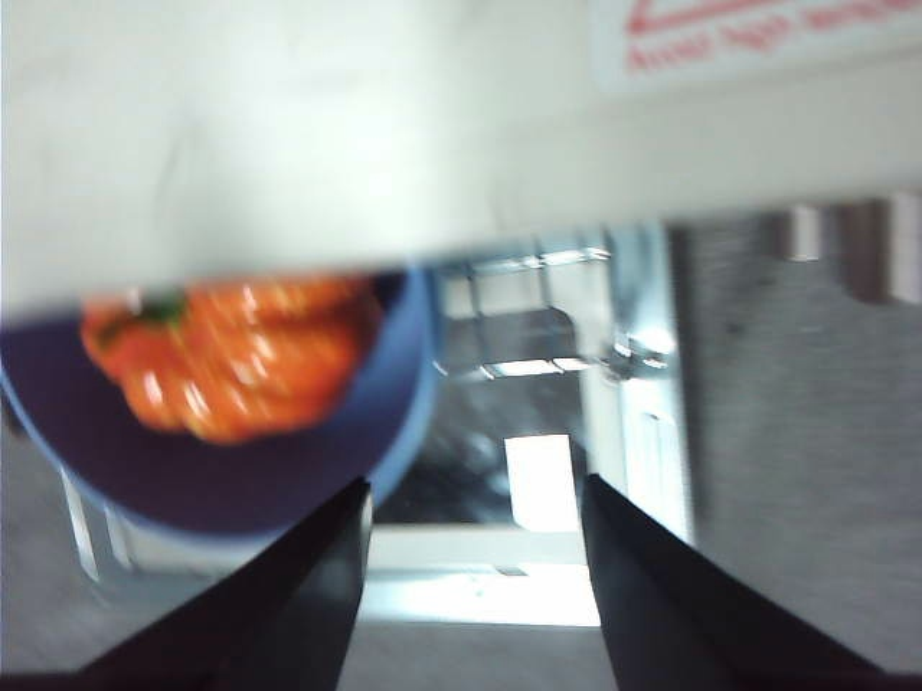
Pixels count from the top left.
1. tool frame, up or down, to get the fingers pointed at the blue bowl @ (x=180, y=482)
down
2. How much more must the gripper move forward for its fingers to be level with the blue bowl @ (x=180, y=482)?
6.4 cm
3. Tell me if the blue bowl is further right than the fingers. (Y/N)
N
